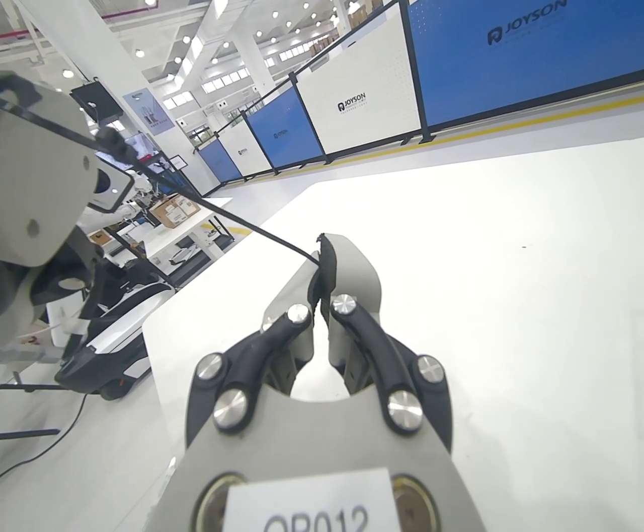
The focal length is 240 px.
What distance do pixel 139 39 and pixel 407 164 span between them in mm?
6153

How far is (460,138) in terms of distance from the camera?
183.1 centimetres

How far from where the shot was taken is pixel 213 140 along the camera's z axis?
4.291m

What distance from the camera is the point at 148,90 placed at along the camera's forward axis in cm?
406.6

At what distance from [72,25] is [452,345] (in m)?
6.279

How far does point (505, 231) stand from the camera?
0.864 ft

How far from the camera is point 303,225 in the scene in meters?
0.503

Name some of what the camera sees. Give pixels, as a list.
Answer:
- zip tie [222,214]

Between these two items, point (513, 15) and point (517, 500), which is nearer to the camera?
point (517, 500)

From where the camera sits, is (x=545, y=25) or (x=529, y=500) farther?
(x=545, y=25)

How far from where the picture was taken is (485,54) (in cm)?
160.1

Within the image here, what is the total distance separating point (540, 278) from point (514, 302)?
35mm

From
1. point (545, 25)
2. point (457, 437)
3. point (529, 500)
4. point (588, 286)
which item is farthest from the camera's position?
point (545, 25)

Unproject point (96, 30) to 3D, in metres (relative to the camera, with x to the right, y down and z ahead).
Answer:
(-3.708, -3.565, 3.531)

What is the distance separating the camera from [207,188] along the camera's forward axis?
4.870m

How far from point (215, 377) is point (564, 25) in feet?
7.737

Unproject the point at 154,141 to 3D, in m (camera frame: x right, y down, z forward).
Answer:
(-3.275, -2.129, 4.231)

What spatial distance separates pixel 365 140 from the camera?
2635mm
